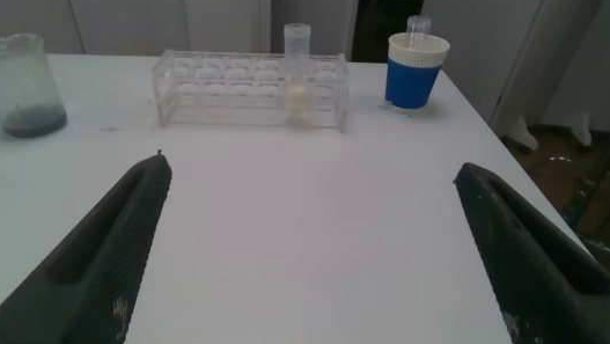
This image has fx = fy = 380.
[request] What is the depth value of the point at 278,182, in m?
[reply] Depth: 0.399 m.
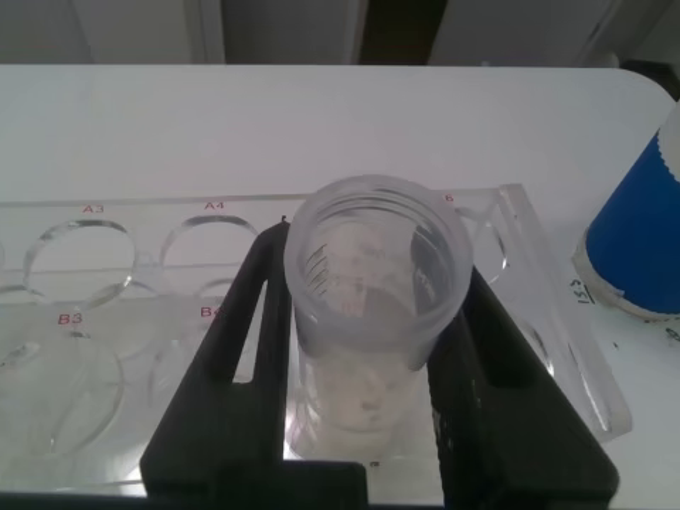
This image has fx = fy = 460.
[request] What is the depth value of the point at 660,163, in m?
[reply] Depth: 0.195 m.
